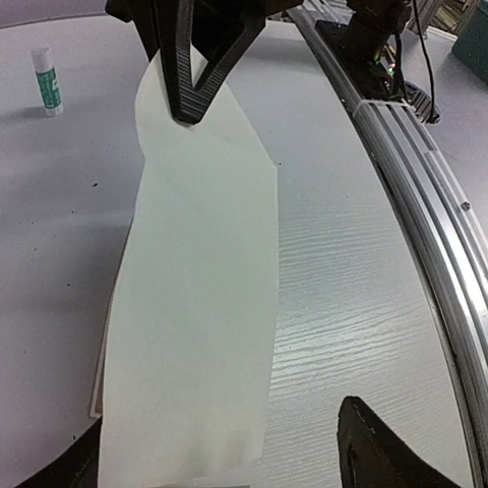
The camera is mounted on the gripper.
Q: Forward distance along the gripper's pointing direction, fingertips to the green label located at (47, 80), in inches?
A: 10.0 in ahead.
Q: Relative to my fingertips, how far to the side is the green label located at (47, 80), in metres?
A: Maybe 0.191 m to the left.
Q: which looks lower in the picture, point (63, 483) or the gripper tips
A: In the picture, point (63, 483) appears lower than the gripper tips.
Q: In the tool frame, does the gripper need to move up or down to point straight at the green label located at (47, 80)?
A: It's up.
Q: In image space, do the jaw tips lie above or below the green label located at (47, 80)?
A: The jaw tips appear below the green label located at (47, 80) in the picture.
